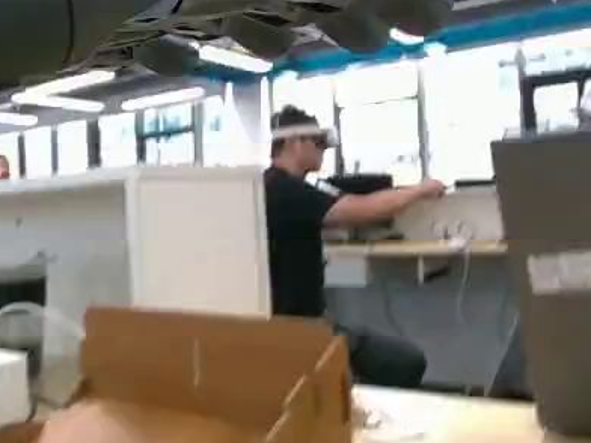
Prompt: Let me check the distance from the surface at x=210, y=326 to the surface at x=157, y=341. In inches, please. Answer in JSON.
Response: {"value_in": 1.8}

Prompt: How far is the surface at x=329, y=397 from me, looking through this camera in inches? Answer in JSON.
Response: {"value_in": 12.9}

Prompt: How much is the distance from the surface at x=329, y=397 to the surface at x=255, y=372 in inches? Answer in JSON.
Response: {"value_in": 3.1}

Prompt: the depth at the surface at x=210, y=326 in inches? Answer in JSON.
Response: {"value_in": 16.0}

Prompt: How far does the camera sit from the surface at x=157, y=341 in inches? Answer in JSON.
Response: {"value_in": 16.9}

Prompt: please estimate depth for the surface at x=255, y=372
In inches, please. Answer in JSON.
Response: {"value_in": 15.5}

